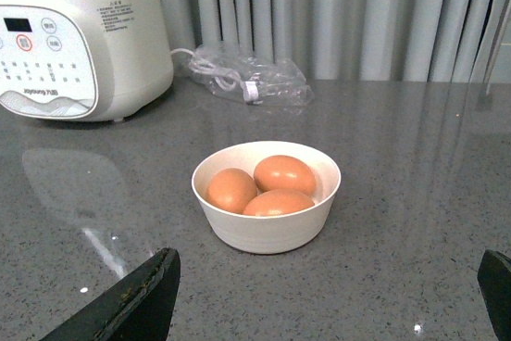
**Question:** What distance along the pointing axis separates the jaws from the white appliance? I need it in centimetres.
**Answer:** About 35.9 cm.

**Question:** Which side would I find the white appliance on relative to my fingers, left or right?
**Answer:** Left.

